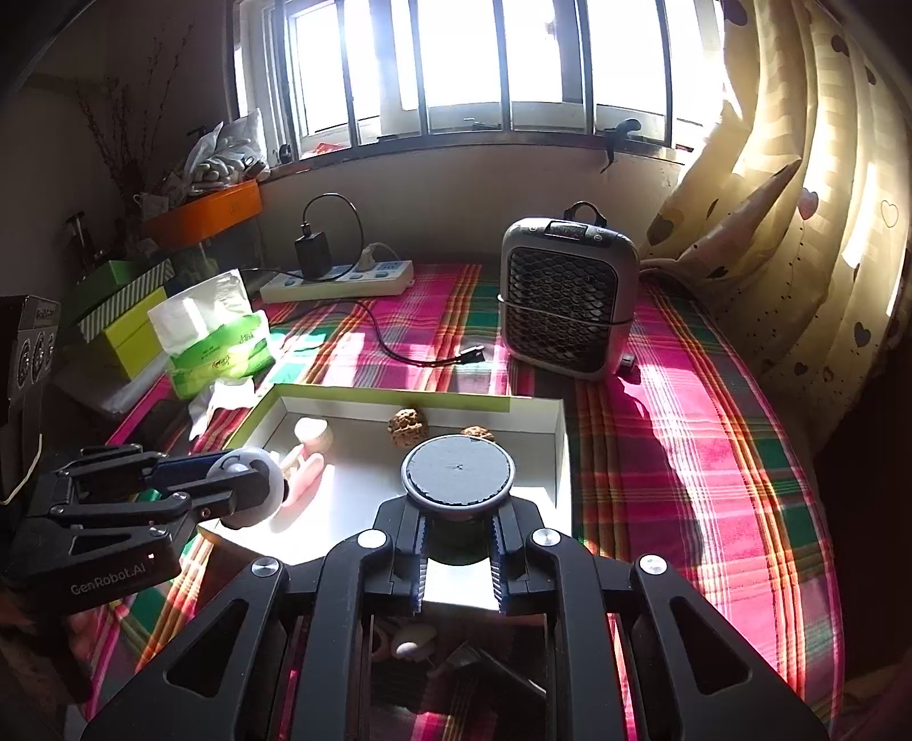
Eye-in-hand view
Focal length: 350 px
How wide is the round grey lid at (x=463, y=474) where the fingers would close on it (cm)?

Maybe 3.3cm.

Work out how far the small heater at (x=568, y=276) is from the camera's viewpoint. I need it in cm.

25.2cm.

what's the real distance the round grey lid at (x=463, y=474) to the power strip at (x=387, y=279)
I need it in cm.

Around 41.5cm.

